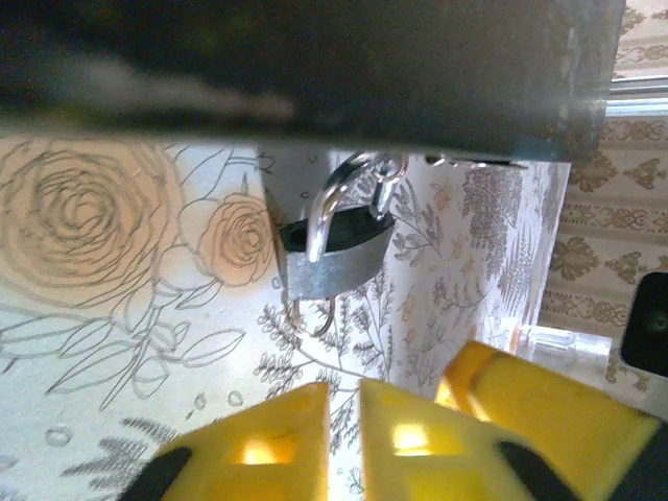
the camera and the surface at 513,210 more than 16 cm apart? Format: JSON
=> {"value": true}
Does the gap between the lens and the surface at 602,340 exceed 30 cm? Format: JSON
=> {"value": true}
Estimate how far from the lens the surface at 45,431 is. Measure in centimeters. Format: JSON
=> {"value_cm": 8.1}
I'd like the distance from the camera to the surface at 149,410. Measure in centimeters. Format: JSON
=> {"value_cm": 10.0}
